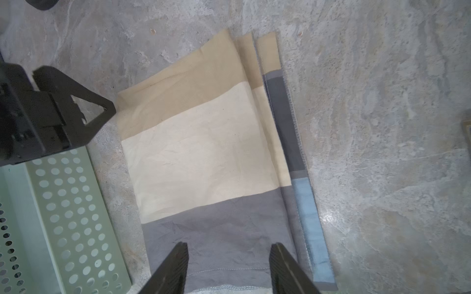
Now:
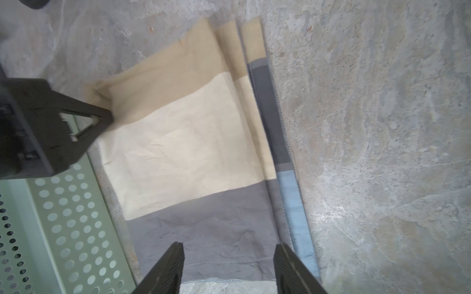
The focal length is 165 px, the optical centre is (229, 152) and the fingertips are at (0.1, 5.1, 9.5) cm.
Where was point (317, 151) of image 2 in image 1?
[307, 146]
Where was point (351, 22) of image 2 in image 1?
[336, 29]
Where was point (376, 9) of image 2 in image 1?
[358, 18]
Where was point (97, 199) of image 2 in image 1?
[95, 192]
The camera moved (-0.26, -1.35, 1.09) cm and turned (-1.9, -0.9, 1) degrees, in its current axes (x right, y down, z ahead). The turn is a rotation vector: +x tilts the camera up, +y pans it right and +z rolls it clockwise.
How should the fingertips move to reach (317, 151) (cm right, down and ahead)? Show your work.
In image 1: (307, 146)
Lens distortion: small
Without the rotation = (307, 146) rotated by (1.9, 0.9, -1) degrees = (310, 139)
Disparity in y = 139 - 151 = -12 px
Pixels from centre = 139 - 152 = -13 px
Depth = (focal length * move down - pixels from centre * move ahead) / disparity = (165 * (-1.35) - (-13) * 1.09) / (-12) = (-222.75 - (-14.17)) / (-12) = -208.58 / (-12) = 17.4 cm
Right of the camera = (x - centre x) * depth / focal length = (317 - 229) * 17.4 / 165 = 9.3 cm
Down from the camera = (y - centre y) * depth / focal length = (151 - 152) * 17.4 / 165 = -0.1 cm
Offset = (right, down, depth) - fingertips = (9.3, -0.1, 17.4) - (0.1, 5.1, 9.5) = (9.2, -5.2, 7.9) cm
Would closing now pinch that exact spot? no
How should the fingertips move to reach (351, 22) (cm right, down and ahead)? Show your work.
In image 1: (336, 29)
Lens distortion: small, but non-square pixels can throw off triangulation
Estimated depth ≈ 16.2 cm
Right of the camera ≈ 12.0 cm
Down from the camera ≈ -12.0 cm
Offset = (right, down, depth) - fingertips = (12.0, -12.0, 16.2) - (0.1, 5.1, 9.5) = (11.9, -17.1, 6.7) cm
Would closing now pinch that exact spot? no
